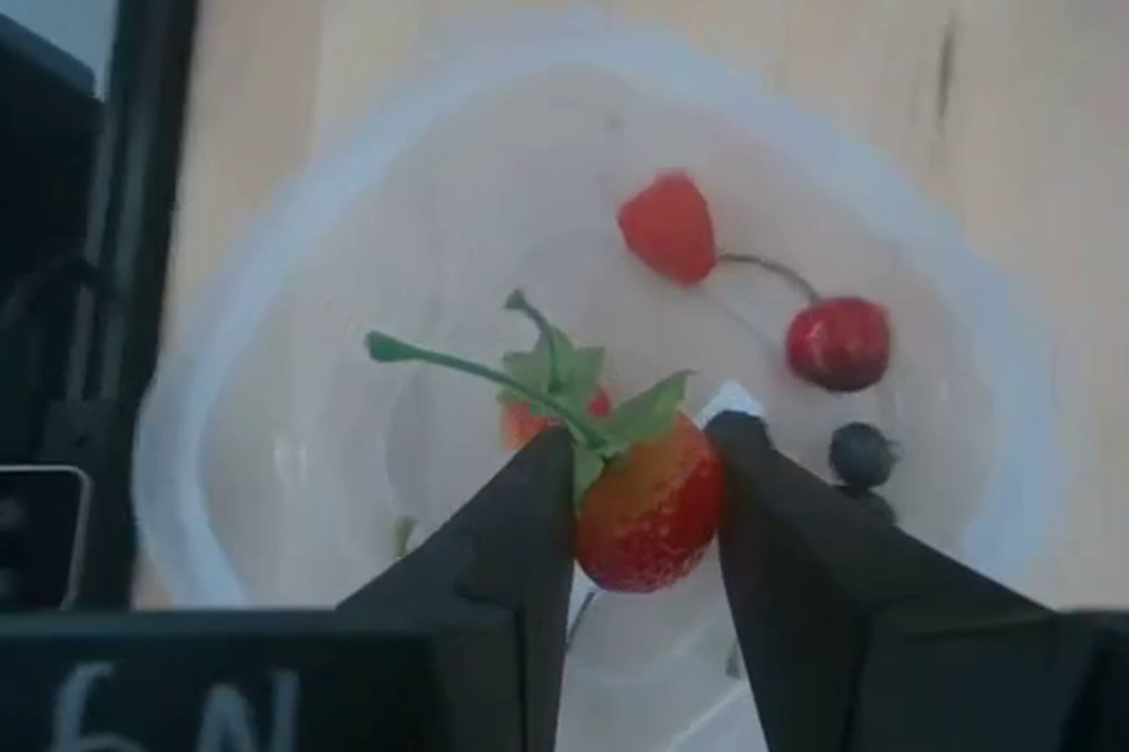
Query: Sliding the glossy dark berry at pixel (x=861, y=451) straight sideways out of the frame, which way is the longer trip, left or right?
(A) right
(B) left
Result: B
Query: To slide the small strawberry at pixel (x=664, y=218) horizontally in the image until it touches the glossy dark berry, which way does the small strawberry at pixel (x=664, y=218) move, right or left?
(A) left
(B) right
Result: B
